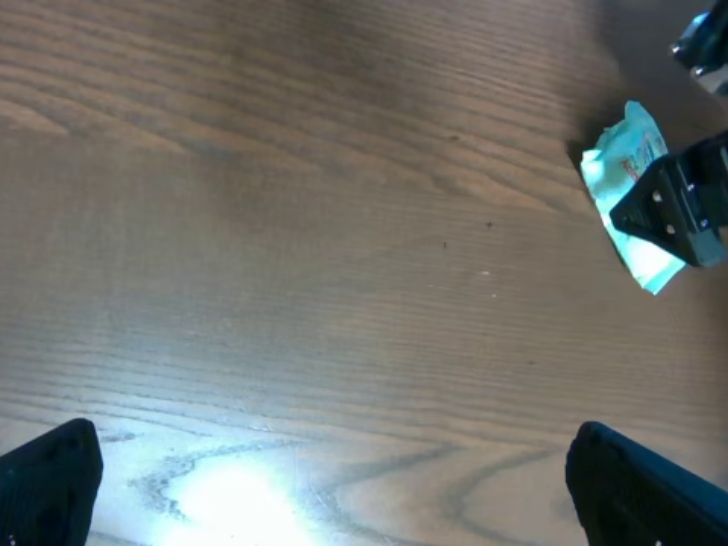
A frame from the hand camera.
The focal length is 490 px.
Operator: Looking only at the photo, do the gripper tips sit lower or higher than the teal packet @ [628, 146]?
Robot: lower
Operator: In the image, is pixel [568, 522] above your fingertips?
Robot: no
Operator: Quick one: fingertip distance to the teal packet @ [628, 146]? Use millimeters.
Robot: approx 359 millimeters
